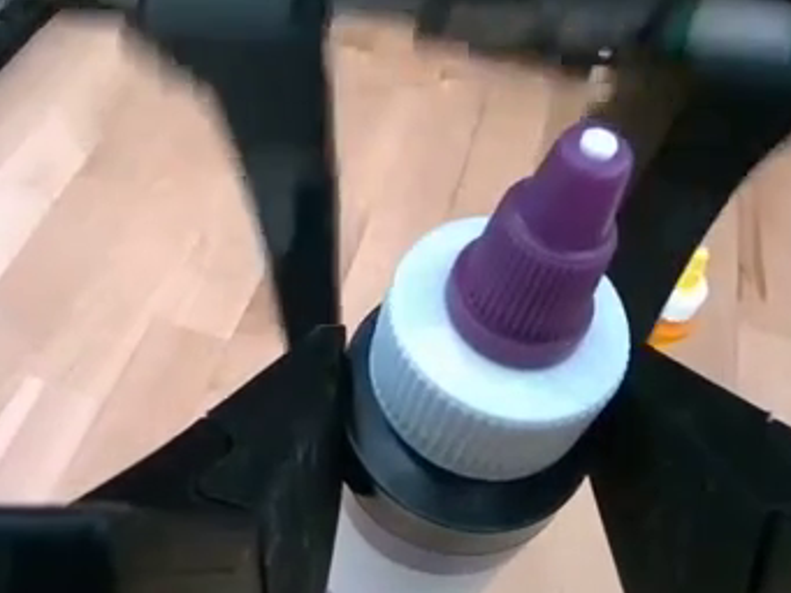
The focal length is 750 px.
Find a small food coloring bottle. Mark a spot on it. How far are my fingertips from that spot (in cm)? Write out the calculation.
Where the fingertips would meet: at (471, 361), depth ≈ 11.0 cm
Small food coloring bottle: at (492, 327), depth ≈ 7.8 cm
Ahead = object depth - fingertip depth = 7.8 - 11.0 = -3.2 cm
Right of the fingertips ≈ -0.1 cm
Down from the fingertips ≈ -0.9 cm
Total distance = √(ahead² + right² + down²) = √((-3.2)² + (-0.1)² + (-0.9)²) = 3.3 cm
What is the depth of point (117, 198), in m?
0.472
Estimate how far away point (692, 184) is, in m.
0.124
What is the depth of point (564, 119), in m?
0.552
